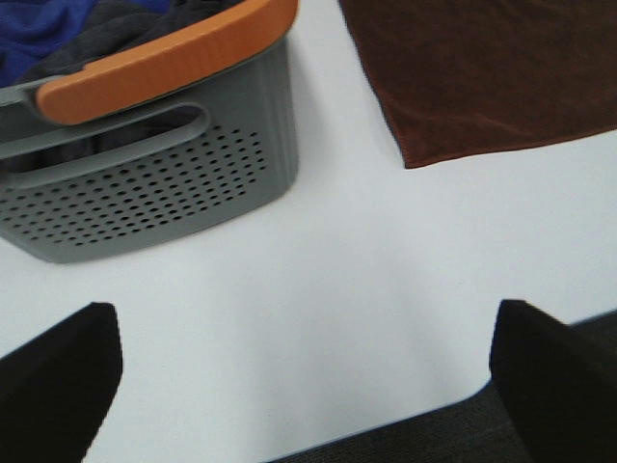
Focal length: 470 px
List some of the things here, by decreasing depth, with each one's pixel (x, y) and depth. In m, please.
brown cloth: [450, 79], 0.455 m
dark gray cloth: [113, 26], 0.396 m
gray plastic laundry basket: [238, 155], 0.322 m

